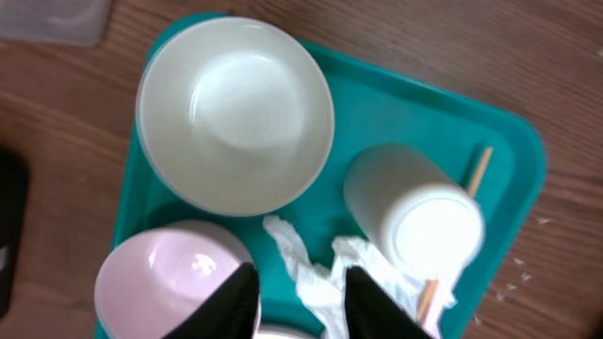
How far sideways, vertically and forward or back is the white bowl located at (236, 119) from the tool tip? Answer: 4.8 cm to the left, 0.7 cm up, 14.8 cm forward
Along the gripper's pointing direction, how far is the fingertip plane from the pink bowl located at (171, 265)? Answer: 12.6 cm
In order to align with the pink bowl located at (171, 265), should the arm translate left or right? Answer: left
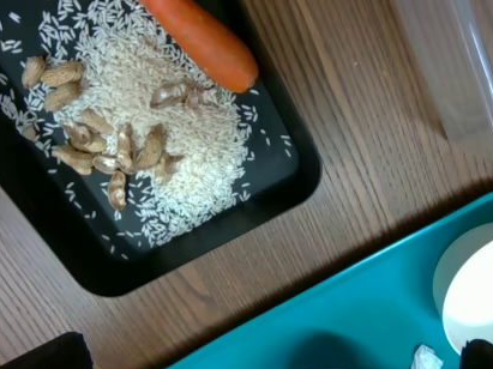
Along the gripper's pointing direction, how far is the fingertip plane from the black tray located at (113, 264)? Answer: 18.3 cm
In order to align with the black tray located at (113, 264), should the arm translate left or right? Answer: left
